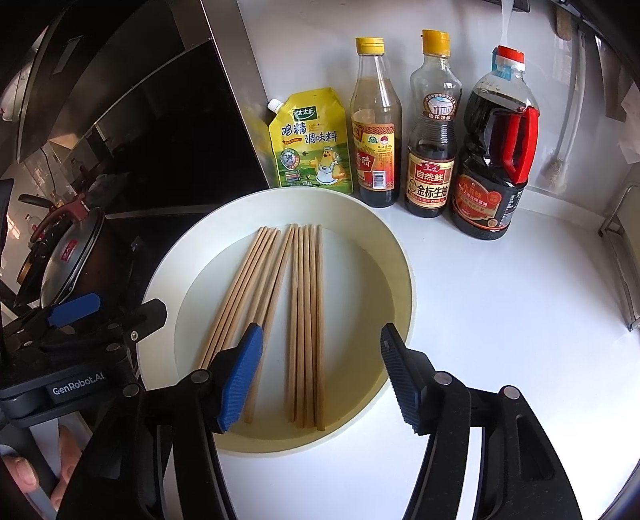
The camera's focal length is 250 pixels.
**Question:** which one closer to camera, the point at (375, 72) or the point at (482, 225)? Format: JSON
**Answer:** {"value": "point at (375, 72)"}

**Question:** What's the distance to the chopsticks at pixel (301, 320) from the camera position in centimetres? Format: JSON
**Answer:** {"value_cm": 24.4}

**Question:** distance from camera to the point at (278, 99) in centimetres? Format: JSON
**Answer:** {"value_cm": 30.9}

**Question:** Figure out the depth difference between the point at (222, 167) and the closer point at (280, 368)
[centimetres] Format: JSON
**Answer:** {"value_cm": 12.7}

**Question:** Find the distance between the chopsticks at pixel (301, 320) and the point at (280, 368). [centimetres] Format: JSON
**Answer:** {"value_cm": 5.3}

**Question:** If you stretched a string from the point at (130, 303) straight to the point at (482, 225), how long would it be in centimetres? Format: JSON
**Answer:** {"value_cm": 49.9}

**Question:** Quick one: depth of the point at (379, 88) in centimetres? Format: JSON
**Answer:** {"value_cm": 21.8}

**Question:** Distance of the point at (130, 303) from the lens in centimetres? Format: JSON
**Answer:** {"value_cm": 27.2}

